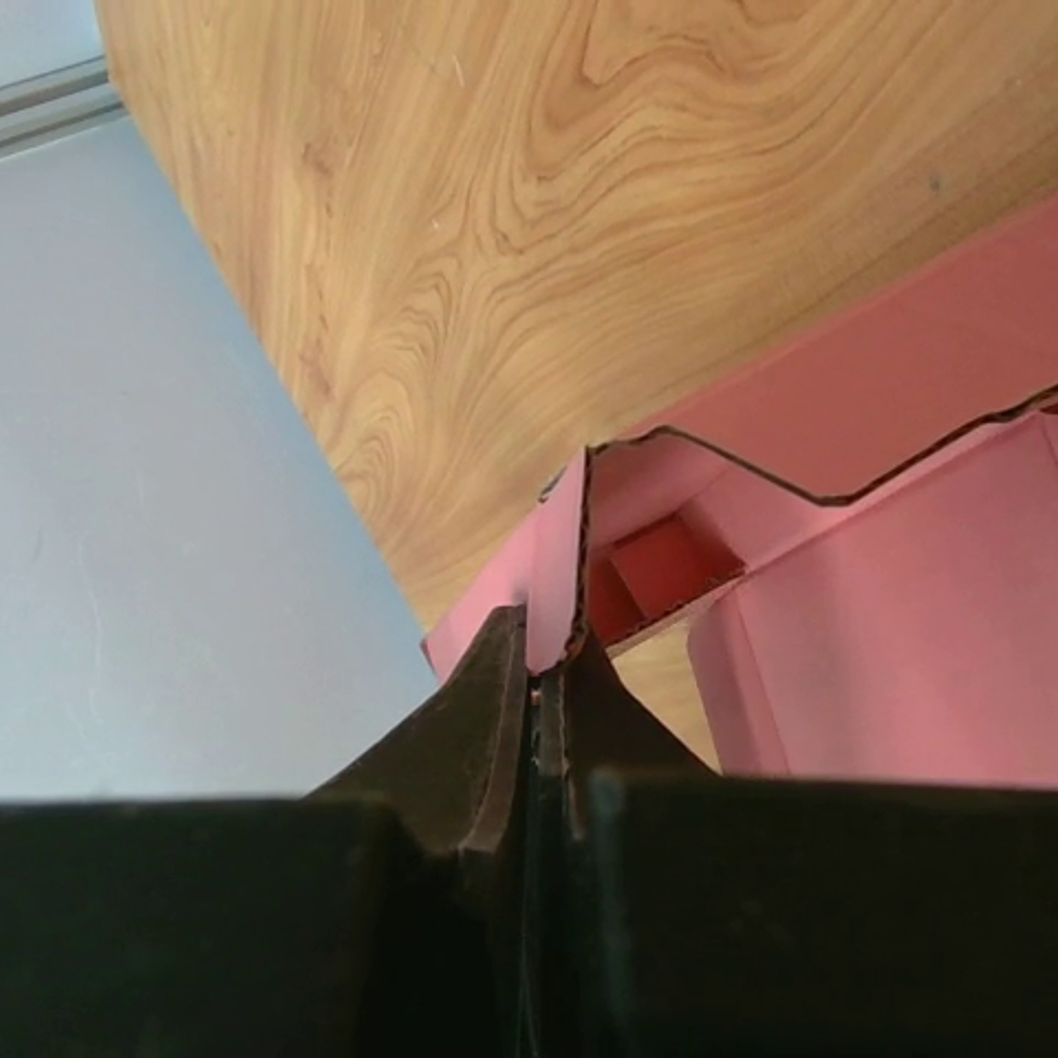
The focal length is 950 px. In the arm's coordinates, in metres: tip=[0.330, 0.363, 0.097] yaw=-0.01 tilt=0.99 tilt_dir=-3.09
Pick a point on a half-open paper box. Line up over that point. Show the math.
Half-open paper box: pixel (907, 538)
Going straight down, the gripper lands at: (879, 418)
Gap right in the picture ≈ 0.020 m
Gap up in the picture ≈ -0.008 m
Picture right, in the arm's axes = (cos(yaw), sin(yaw)) = (cos(-0.01), sin(-0.01)) = (1.000, -0.010)
Picture up, in the arm's axes = (-sin(yaw), cos(yaw)) = (0.010, 1.000)
Move = gap right × picture right + gap up × picture up = 0.020 × (1.000, -0.010) + (-0.008) × (0.010, 1.000) = (0.020, -0.008) m
Goal = tip + move = (0.330, 0.363) + (0.020, -0.008) = (0.350, 0.355) m
Distance to move = √(0.020² + (-0.008)²) = 0.022 m
Lined up already (within 0.02 m)? 0.022 ≥ 0.02, so no
